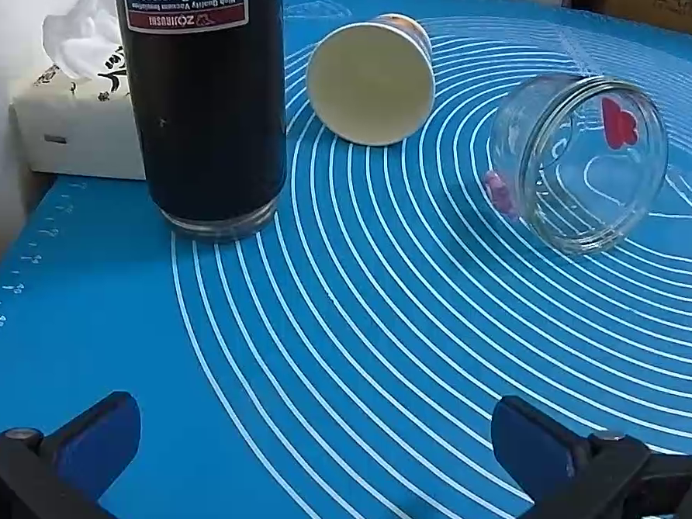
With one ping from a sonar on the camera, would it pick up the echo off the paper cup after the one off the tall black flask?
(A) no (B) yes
(B)
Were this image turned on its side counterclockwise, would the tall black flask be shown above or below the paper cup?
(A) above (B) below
(B)
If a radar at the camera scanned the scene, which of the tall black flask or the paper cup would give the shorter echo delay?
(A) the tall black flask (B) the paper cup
(A)
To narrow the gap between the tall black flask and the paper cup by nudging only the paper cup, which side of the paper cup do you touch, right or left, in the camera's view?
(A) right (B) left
(A)
